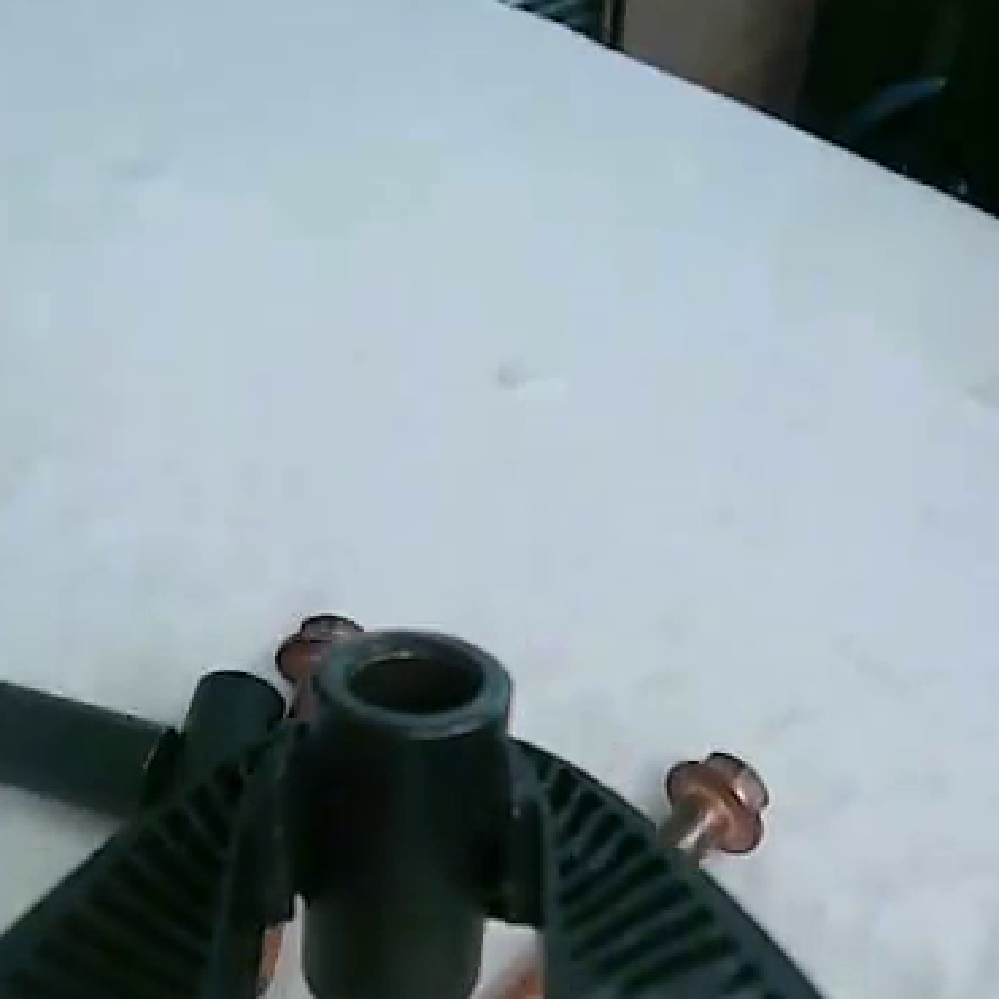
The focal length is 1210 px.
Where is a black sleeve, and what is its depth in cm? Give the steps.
Location: (395, 884)
Endpoints: (283, 807), (508, 852)
Size in pixels = √((508 − 283)² + (852 − 807)²) = 229 px
Real size ≈ 2.4 cm
Distance from the camera = focal length × real size / size in pixels = 1210 × 2.4 / 229 = 12.7 cm
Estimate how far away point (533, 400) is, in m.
0.329
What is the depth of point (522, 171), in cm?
41.7
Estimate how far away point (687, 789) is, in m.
0.237
